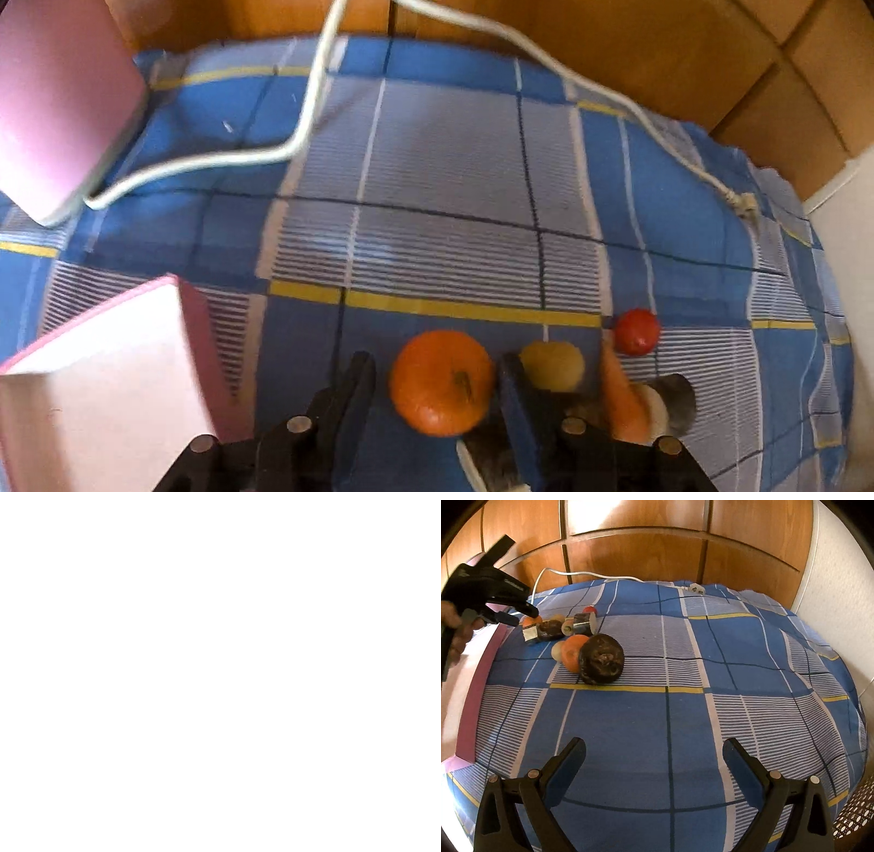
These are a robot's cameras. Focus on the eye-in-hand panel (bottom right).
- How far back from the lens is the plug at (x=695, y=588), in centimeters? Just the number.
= 30.8
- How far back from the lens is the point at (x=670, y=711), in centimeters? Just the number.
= 14.7
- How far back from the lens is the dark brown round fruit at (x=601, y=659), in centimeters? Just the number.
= 14.0
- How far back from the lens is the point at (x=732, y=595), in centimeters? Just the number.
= 35.6
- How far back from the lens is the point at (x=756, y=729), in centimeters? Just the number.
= 13.4
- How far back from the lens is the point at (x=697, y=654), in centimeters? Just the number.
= 19.8
